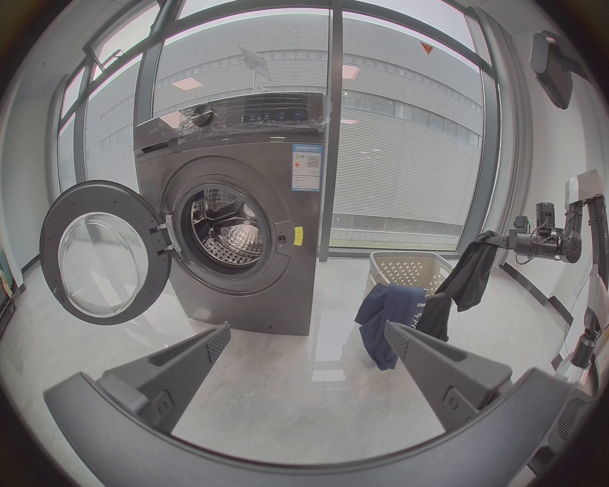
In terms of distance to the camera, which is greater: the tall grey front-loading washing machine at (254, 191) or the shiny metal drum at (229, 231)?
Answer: shiny metal drum
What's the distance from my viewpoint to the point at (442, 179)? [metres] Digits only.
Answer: 1.087
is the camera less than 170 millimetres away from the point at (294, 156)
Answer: no
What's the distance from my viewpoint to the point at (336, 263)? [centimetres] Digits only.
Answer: 122.6
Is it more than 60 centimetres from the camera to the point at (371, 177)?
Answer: yes
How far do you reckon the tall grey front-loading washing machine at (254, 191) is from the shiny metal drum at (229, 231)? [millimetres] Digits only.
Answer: 444
